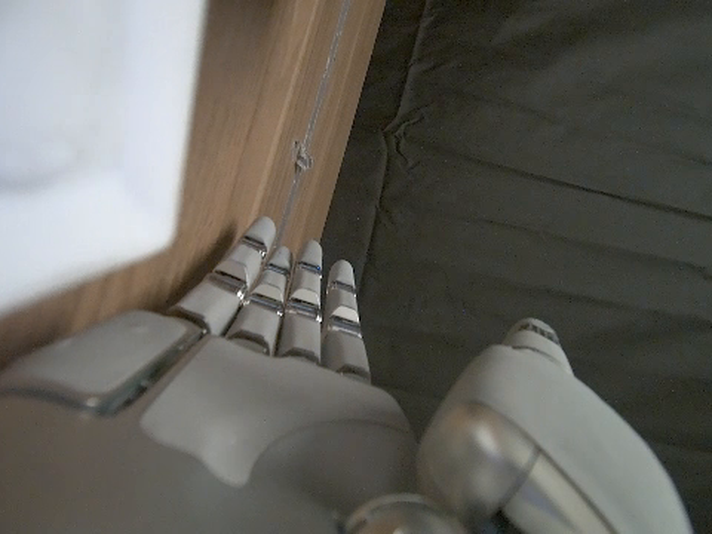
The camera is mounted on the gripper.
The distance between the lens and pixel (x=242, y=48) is 6 inches.
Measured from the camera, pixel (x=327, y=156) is 16 inches away.
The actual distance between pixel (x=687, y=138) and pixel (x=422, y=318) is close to 22 inches.
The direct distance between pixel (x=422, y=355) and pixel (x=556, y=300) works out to 10 inches.
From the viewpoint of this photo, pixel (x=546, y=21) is 24 inches away.
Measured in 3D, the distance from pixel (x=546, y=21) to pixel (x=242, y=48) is 27 inches.
